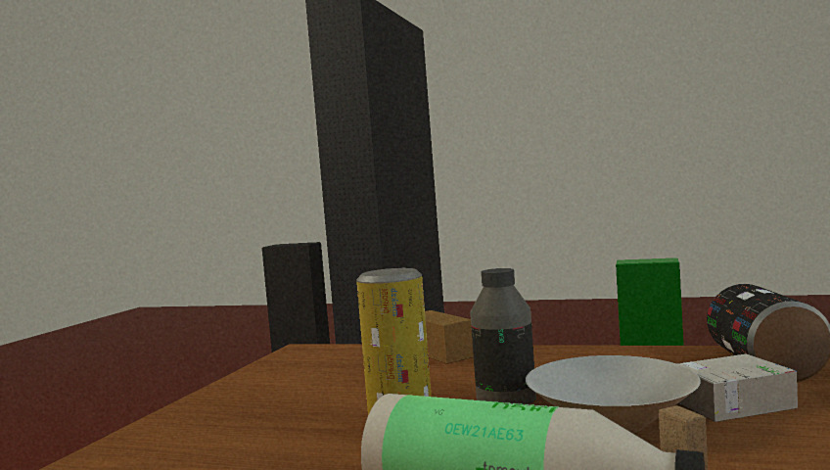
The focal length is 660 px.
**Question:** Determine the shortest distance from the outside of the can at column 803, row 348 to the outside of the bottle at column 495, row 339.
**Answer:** ~7.5 in

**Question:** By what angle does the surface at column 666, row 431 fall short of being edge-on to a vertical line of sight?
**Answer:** ~0°

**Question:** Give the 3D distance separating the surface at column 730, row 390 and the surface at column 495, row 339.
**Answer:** ~7.5 in

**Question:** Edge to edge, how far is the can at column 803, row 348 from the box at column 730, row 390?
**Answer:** ~0.4 in

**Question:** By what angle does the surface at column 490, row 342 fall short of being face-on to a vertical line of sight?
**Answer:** ~90°

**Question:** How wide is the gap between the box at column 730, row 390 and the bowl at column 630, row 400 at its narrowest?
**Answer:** ~0.4 in

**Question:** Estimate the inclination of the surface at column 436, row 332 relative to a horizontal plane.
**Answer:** ~90°

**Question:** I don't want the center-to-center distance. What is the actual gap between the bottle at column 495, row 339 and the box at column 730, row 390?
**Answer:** ~4.6 in

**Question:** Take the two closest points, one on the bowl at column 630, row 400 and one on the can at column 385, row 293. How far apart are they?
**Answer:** ~3.0 in

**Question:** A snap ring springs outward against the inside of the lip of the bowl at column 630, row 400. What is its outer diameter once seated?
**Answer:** ~5.1 in

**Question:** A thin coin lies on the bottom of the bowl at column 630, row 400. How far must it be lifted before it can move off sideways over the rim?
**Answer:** ~1.3 in

